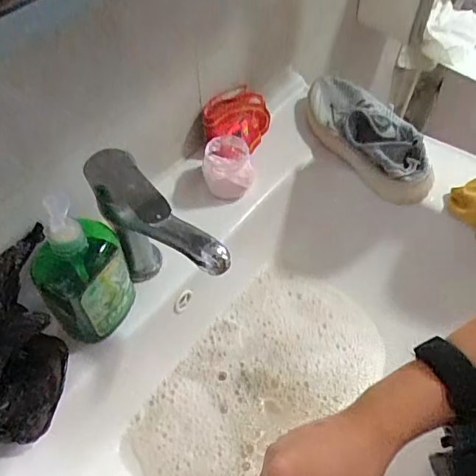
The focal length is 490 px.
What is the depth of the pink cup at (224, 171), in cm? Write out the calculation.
Edges: (227, 135), (227, 200)
Actual size ≈ 8.2 cm
Apparent size = 200 - 135 = 65 px
Depth = focal length × actual size / apparent size = 490 × 8.2 / 65 = 61.8 cm
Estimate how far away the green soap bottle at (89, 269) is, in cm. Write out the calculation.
Edges: (43, 199), (117, 327)
Actual size ≈ 13.7 cm
Apparent size = √((117 - 43)² + (327 - 199)²) = 148 px
Depth = focal length × actual size / apparent size = 490 × 13.7 / 148 = 45.4 cm
